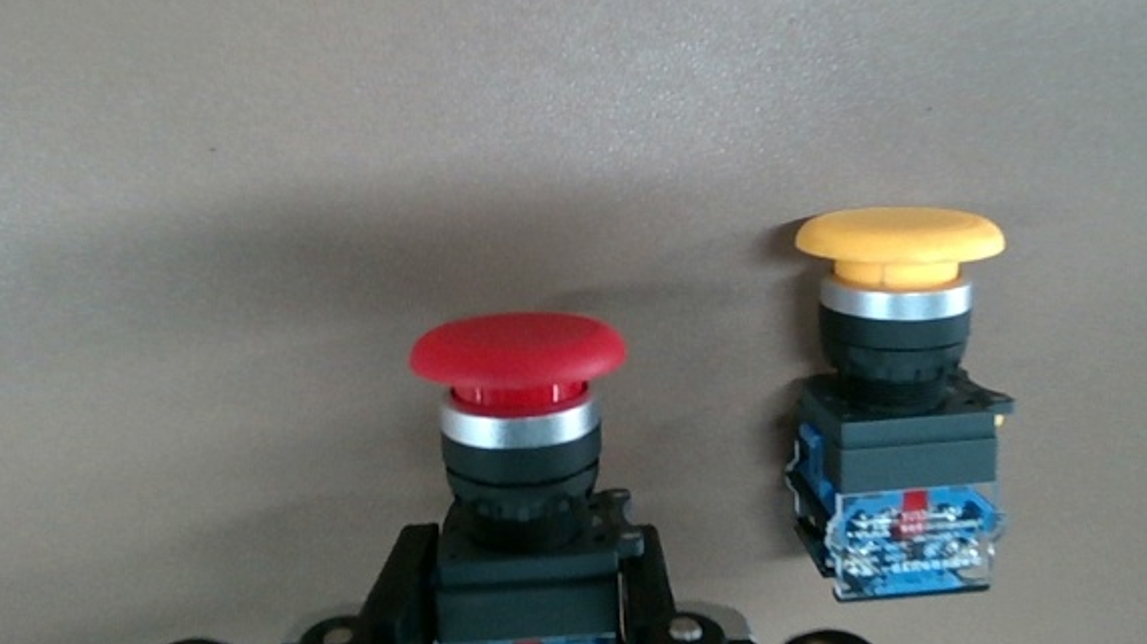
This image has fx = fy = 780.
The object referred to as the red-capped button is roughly four centimetres long.
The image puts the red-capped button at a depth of thirteen centimetres.
